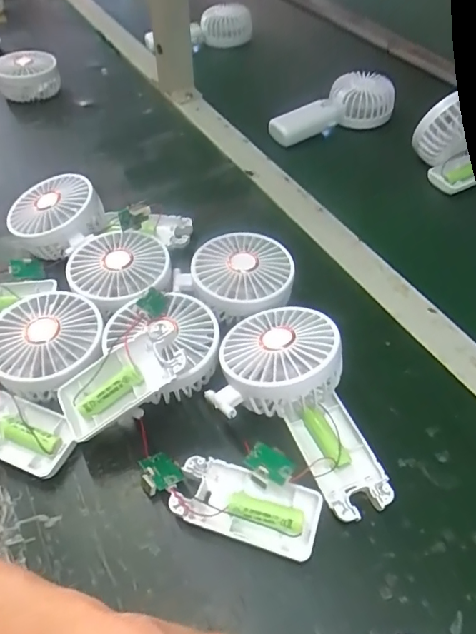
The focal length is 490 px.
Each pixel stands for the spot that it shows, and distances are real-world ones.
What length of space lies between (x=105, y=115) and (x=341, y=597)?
655 mm

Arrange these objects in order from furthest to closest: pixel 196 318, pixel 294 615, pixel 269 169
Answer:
pixel 269 169 → pixel 196 318 → pixel 294 615

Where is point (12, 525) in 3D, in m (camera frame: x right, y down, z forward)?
(-0.147, 0.136, 0.321)

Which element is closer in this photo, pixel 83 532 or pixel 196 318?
pixel 83 532

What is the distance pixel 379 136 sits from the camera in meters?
0.671

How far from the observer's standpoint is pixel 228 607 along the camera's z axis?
0.291 metres

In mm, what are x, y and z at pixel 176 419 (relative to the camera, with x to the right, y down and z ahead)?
(-46, 77, 371)

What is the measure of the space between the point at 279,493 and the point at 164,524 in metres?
0.078

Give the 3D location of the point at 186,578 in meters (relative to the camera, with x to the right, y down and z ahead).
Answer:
(-0.032, 0.160, 0.301)

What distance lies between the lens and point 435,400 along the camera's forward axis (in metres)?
0.382

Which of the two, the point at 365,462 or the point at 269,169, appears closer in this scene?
the point at 365,462

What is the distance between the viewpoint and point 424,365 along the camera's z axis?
1.324ft

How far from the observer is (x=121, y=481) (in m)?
0.341

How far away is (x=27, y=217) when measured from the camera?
0.465 m

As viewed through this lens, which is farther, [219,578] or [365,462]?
[365,462]

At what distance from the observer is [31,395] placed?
37.0 cm

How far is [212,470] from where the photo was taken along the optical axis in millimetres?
336

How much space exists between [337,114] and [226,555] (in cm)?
56.5

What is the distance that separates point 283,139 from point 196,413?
16.28 inches

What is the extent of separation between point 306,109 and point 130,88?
26.8 centimetres

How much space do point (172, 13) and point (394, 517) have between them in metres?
0.619

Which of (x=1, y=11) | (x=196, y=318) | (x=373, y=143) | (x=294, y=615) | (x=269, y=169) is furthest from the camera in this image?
(x=1, y=11)

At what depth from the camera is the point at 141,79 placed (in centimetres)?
74.6
